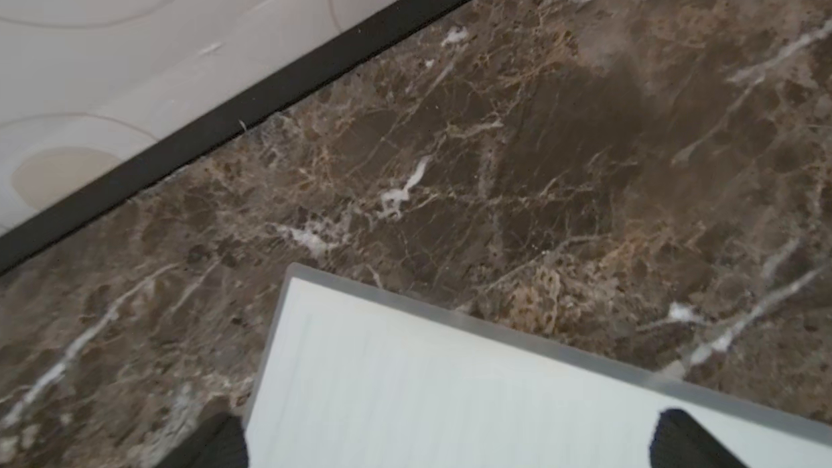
Prompt: Would you say the lined notebook is less than 20 centimetres from the gripper's fingertips? (yes/no)
Response: Yes

